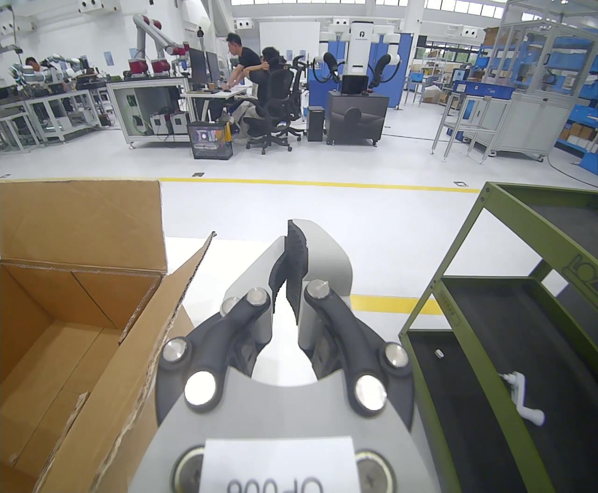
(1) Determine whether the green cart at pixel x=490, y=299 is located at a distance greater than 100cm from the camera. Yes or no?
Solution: No.
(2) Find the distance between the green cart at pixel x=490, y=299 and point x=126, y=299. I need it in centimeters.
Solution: Around 93cm.
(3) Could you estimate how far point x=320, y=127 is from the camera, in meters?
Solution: That's 3.44m.
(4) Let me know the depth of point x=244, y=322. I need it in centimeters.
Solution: Roughly 8cm from the viewpoint.
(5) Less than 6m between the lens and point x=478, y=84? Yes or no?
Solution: Yes.
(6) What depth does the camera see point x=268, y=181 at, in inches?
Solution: Looks like 93in.
